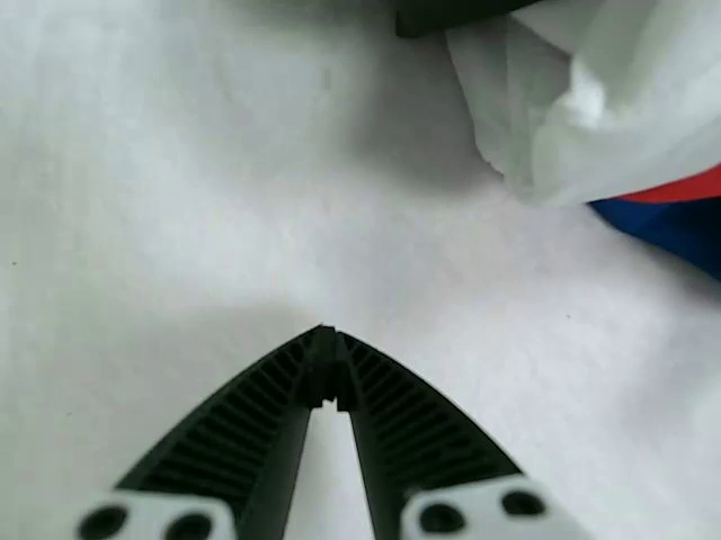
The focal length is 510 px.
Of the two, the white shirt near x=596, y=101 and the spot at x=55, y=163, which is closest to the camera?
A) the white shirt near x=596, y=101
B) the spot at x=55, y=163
A)
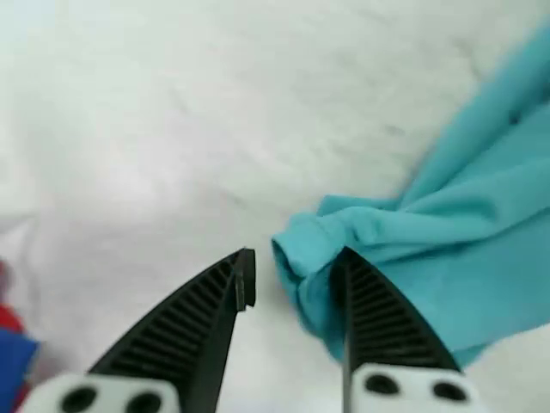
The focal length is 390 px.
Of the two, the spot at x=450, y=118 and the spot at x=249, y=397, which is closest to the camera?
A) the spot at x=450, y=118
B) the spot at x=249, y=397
A)
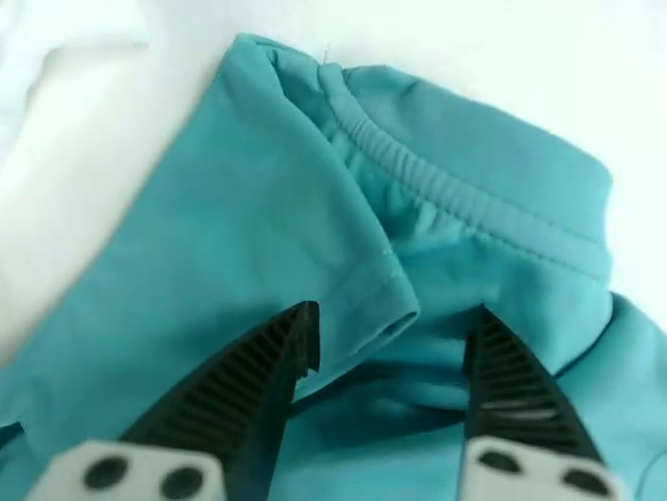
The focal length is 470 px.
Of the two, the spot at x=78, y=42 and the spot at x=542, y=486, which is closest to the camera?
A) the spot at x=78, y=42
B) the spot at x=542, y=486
B)
